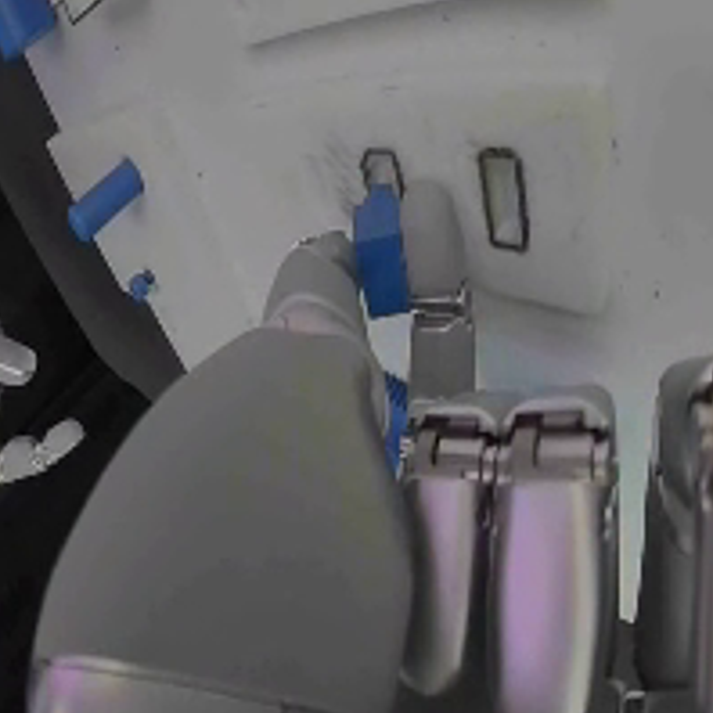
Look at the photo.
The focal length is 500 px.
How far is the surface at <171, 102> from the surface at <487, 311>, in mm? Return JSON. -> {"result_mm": 142}
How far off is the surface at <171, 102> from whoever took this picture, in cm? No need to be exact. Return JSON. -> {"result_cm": 18}
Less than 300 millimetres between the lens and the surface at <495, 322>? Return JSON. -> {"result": true}
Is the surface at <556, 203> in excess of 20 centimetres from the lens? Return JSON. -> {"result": false}
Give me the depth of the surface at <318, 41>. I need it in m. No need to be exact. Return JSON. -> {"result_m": 0.13}
